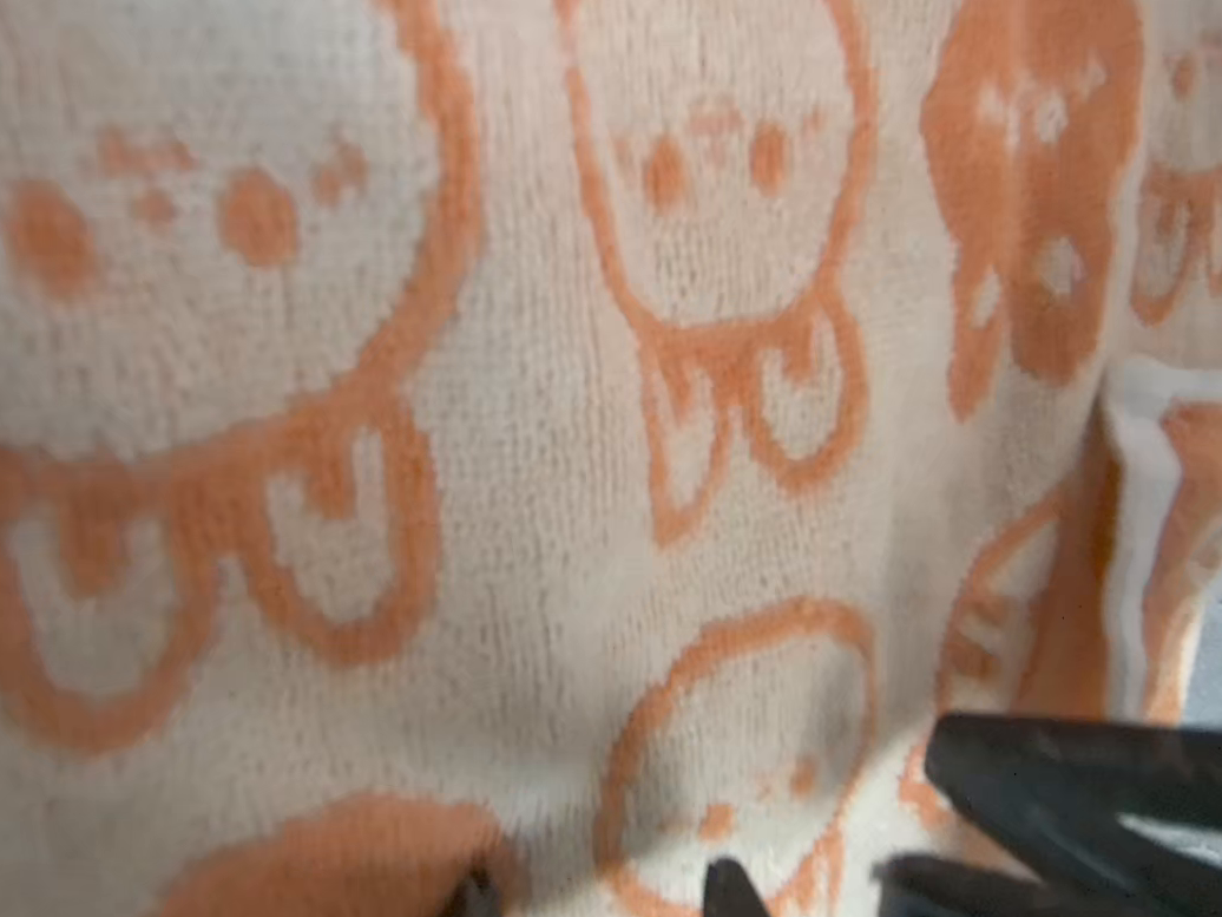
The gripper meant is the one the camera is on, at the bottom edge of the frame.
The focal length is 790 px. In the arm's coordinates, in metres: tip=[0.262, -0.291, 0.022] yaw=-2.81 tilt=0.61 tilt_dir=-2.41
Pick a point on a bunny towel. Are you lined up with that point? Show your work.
Bunny towel: pixel (348, 340)
Where the gripper would land if lowered straight down: (581, 894)
Offset right in the picture ≈ -0.022 m
Offset up in the picture ≈ 0.065 m
Picture right, in the arm's axes = (cos(yaw), sin(yaw)) = (cos(-2.81), sin(-2.81)) = (-0.946, -0.326)
Picture up, in the arm's axes = (-sin(yaw), cos(yaw)) = (0.326, -0.946)
Move = offset right · picture right + offset up · picture up = -0.022 · (-0.946, -0.326) + 0.065 · (0.326, -0.946) = (0.042, -0.054) m
New position = tip + move = (0.262, -0.291) + (0.042, -0.054) = (0.304, -0.345) m
Length of the move = √(0.042² + (-0.054)²) = 0.068 m
Lined up (within 0.02 m)? 0.068 ≥ 0.02, so no
